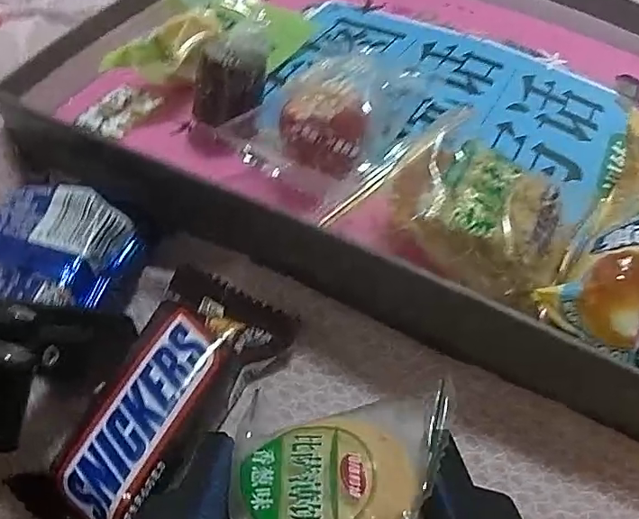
**Question:** Quick sanity check: point 65,350 more than 21 cm out from the camera?
**Answer:** no

**Question:** Point 147,459 — depth? In cm, please. Tell me briefly.
**Answer:** It's 11.7 cm away.

**Question:** Looking at this photo, what's the depth of point 269,353? In cm, please. Tell me briefly.
**Answer:** 14.5 cm.

**Question:** How far into the scene is point 435,382, counting from the camera? In cm, please. Tell me briefly.
**Answer:** Approximately 14.1 cm.

**Question:** How far do you reckon point 147,459 is from point 435,382? In cm, please. Tell me briefly.
**Answer:** My estimate is 7.5 cm.

